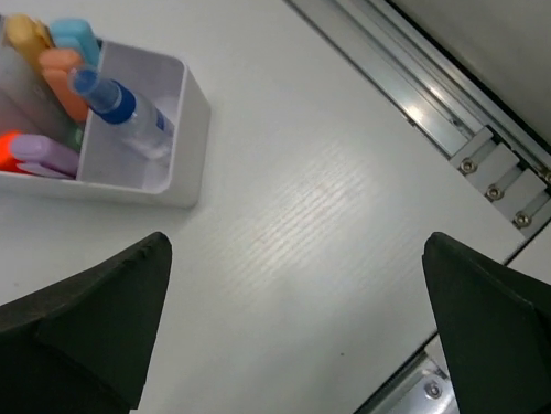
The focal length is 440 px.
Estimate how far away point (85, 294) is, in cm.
9.0
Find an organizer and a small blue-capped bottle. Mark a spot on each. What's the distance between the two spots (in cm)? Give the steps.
Organizer: at (114, 173), depth ≈ 29.0 cm
Small blue-capped bottle: at (143, 127), depth ≈ 26.6 cm
Difference across the image ≈ 4.1 cm
Depth difference = 29.0 - 26.6 = 2.4 cm
Distance = sqrt(difference across the image^2 + depth difference^2) = sqrt(4.1^2 + 2.4^2) = 4.8 cm
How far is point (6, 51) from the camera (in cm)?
24.0
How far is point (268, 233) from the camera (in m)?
0.329
